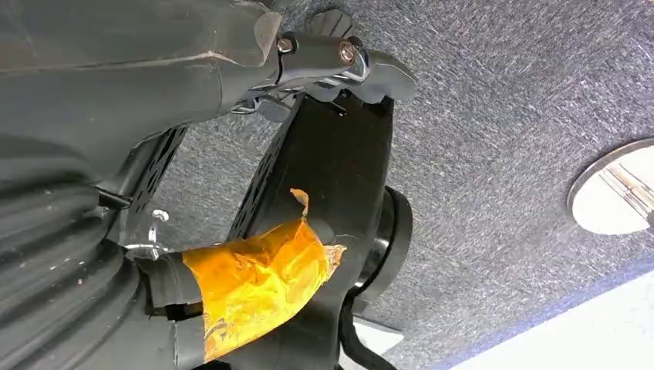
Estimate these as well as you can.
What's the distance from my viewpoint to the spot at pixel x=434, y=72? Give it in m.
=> 0.803 meters
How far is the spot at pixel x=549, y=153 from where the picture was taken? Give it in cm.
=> 92.2 centimeters
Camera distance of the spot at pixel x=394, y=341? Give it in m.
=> 1.482 meters
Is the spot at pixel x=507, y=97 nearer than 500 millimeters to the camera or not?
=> no
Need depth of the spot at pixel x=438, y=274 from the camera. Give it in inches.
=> 48.4 inches
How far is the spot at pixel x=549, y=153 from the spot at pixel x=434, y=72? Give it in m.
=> 0.424 meters
